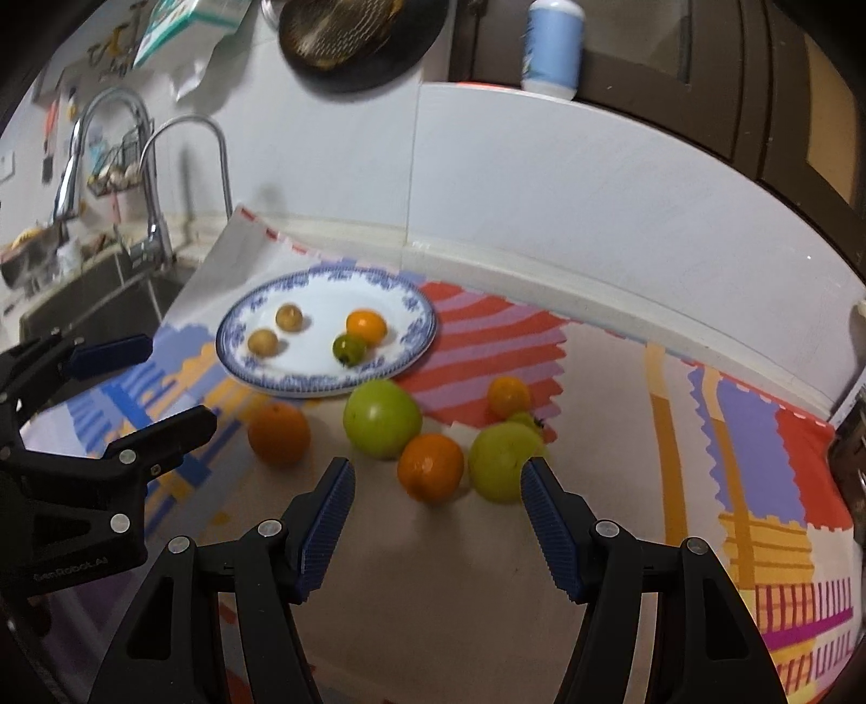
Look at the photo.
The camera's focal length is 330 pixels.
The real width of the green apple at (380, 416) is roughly 5cm.
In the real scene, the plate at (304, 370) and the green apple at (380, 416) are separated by 11cm, point to point.
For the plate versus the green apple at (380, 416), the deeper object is the plate.
